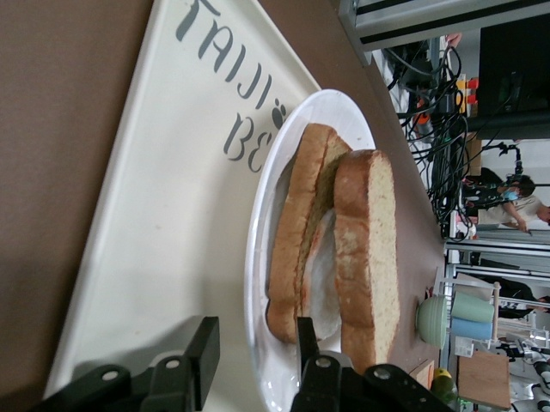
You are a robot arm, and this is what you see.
* **left/right shift for the plain slice at x=321, y=149:** 0.035 m right
* **in-plane offset from the gripper's centerline to the white plate at x=331, y=107:** 0.045 m right, 0.124 m up
* **wrist image vertical delta from the tool axis to the plain slice at x=321, y=149:** 0.094 m up
